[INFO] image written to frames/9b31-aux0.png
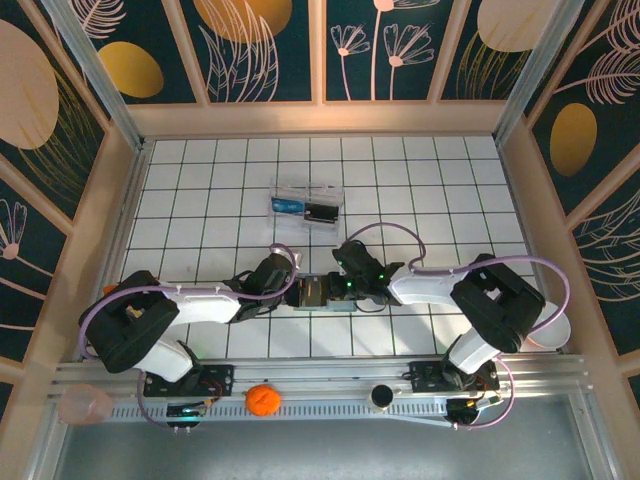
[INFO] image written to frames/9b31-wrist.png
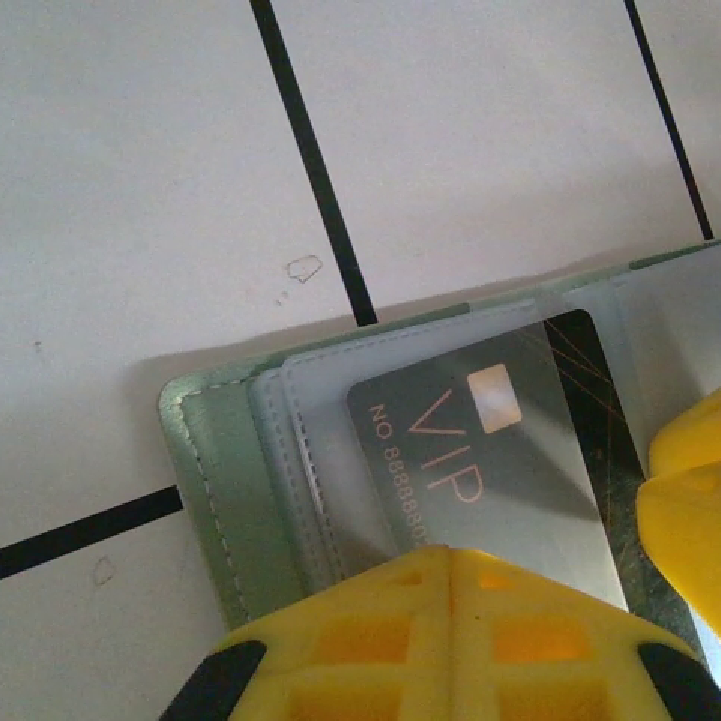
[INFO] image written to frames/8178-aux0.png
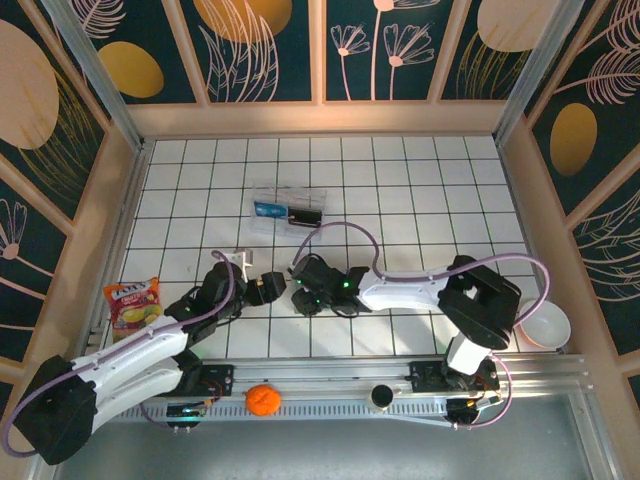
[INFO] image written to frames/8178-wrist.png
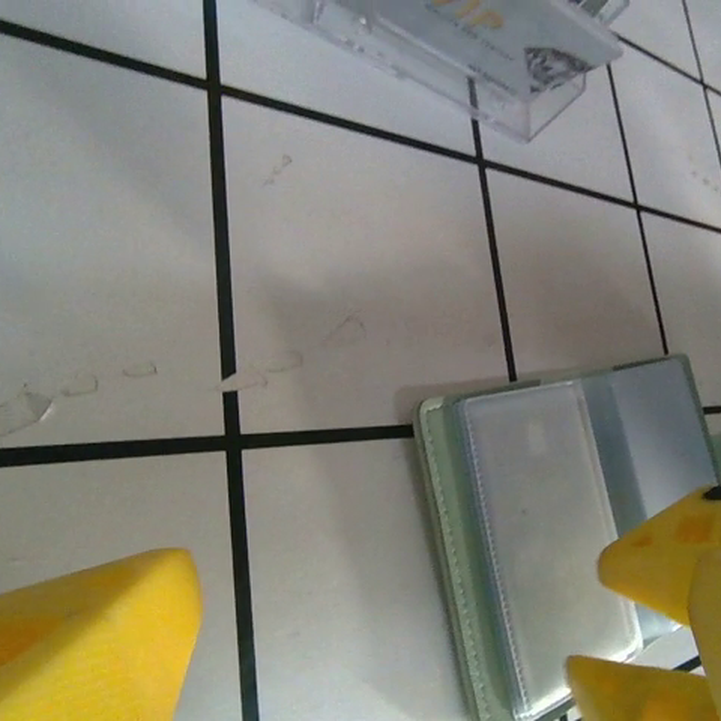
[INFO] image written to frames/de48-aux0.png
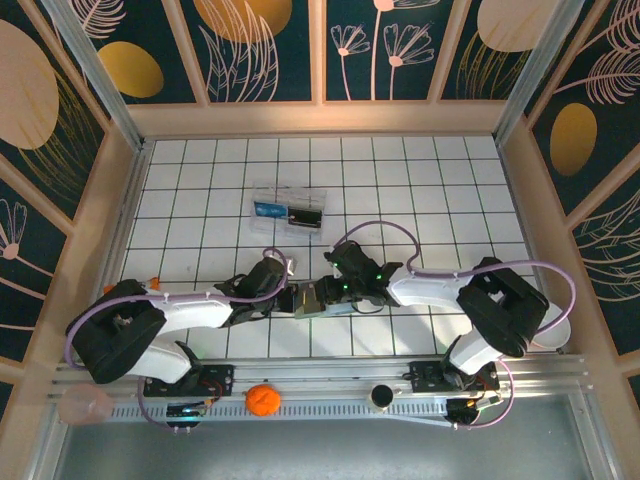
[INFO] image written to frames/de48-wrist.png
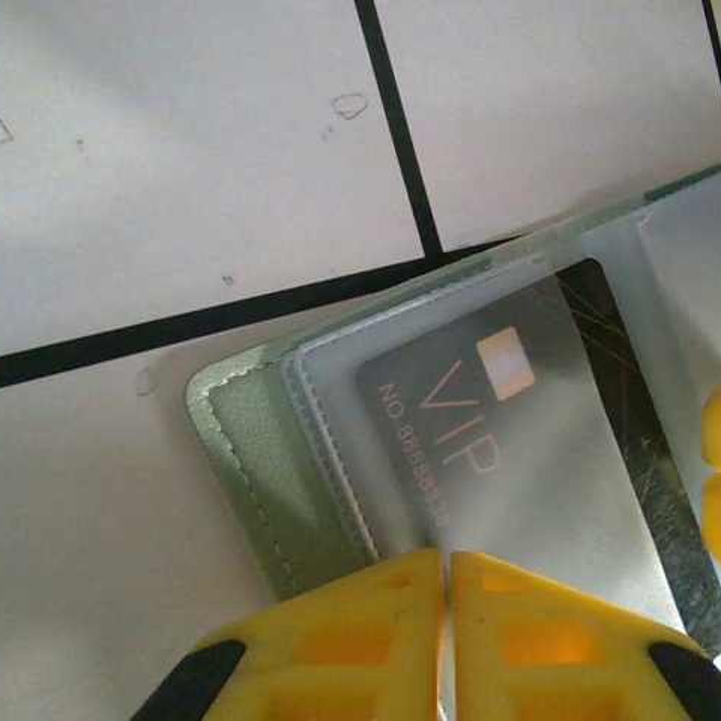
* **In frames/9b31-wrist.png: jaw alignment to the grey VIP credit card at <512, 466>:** 1.2 centimetres to the right; 0.9 centimetres up
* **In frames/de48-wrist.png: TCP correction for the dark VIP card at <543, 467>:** 1.7 centimetres to the right; 1.0 centimetres up
